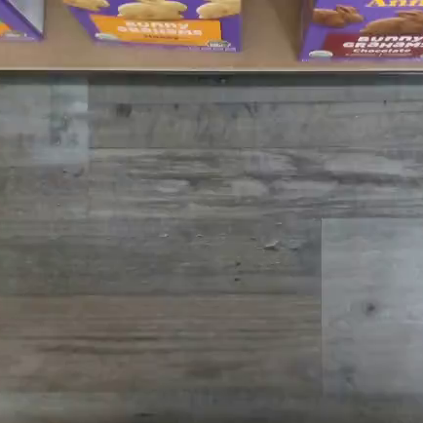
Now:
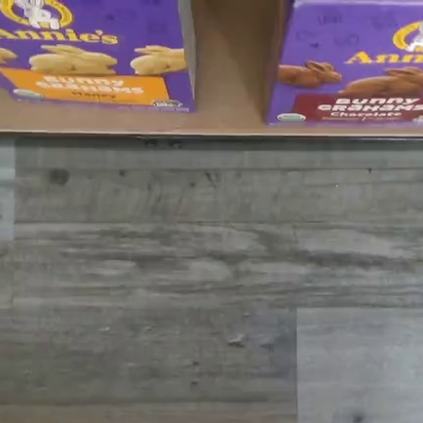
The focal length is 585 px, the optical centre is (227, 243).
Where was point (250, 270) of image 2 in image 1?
[283, 187]
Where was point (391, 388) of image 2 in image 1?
[399, 283]
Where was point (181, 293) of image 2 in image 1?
[226, 207]
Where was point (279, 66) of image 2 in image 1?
[313, 10]
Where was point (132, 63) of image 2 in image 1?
[198, 9]
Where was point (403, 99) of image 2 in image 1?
[412, 37]
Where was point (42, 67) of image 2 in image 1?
[127, 14]
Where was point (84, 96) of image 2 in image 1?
[152, 39]
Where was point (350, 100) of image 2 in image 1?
[369, 38]
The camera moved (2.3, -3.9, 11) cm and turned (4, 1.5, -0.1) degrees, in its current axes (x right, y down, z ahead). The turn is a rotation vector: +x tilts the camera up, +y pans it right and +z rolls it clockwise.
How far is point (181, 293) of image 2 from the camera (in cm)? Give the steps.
Same point in image 1: (226, 207)
Lens distortion: small
Without the rotation = (226, 207) rotated by (-4, -1.5, 0.1) degrees = (211, 248)
Shift in y = 248 − 293 = -45 px
Pixels from centre = 248 − 243 = 5 px
Depth = (focal length × move down − pixels from centre × move ahead) / shift = (585 × (-3.9) − 5 × 11) / (-45) = (-2281.5 − 55) / (-45) = -2336.5 / (-45) = 51.9 cm
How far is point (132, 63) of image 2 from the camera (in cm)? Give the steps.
Same point in image 1: (198, 9)
Lens distortion: small
Without the rotation = (198, 9) rotated by (-4, -1.5, 0.1) degrees = (184, 55)
Shift in x = 184 − 132 = 52 px
Pixels from centre = 184 − 227 = -43 px
Depth = (focal length × move right − pixels from centre × move ahead) / shift = (585 × 2.3 − (-43) × 11) / 52 = (1345.5 − (-473)) / 52 = 1818.5 / 52 = 35.0 cm
